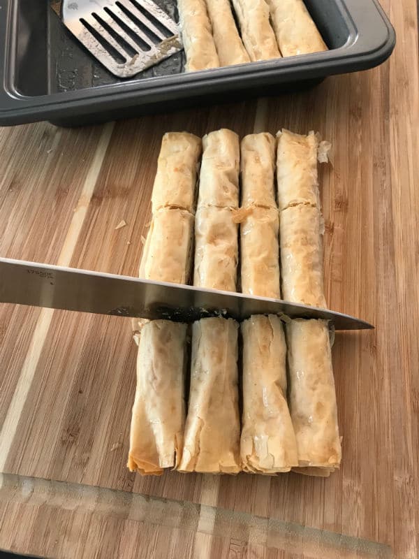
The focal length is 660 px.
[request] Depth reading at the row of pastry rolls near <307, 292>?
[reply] About 0.349 meters.
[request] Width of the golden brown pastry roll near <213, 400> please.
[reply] About 0.024 meters.
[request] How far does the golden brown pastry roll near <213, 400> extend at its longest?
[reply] About 0.078 meters.
